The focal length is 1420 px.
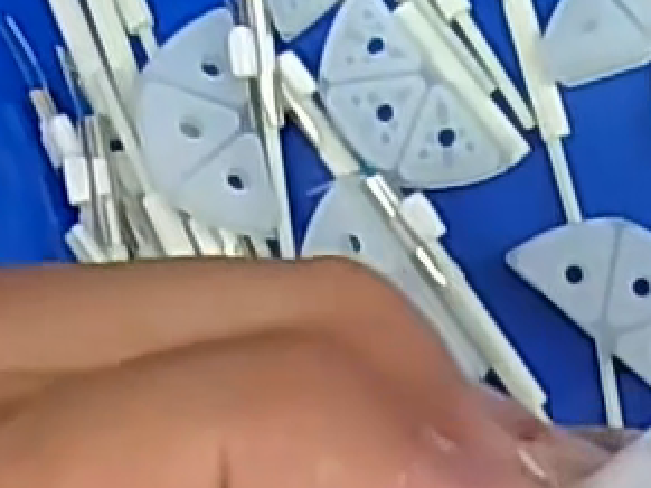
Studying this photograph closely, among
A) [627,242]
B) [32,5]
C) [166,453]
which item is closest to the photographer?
[166,453]

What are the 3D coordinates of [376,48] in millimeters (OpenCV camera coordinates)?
(9, -33, 243)

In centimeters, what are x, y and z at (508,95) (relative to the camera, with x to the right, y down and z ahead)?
(3.1, -2.6, 24.2)

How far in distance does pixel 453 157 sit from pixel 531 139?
0.046ft

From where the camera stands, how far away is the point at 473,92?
0.24 meters

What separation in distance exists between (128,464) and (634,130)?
157mm

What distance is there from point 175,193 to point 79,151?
0.02 metres

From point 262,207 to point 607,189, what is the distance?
0.06 metres

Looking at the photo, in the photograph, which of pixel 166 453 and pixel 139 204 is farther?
pixel 139 204

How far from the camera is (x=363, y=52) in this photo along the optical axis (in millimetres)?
244

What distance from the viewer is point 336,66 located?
244 millimetres

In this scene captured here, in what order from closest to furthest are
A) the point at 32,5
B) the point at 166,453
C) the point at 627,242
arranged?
the point at 166,453
the point at 627,242
the point at 32,5

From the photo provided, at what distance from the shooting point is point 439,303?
0.777 ft

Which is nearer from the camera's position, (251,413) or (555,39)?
(251,413)

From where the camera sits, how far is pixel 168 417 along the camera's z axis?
0.10 m

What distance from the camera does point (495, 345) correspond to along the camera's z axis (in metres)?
0.24

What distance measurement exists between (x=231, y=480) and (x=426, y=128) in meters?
0.15

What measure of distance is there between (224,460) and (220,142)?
14.9cm

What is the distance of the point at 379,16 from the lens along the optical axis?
243 millimetres

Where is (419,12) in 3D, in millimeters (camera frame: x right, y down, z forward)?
(16, -40, 244)

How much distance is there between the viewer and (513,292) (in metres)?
0.24

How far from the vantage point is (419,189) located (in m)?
0.24

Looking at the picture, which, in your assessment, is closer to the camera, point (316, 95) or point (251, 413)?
point (251, 413)
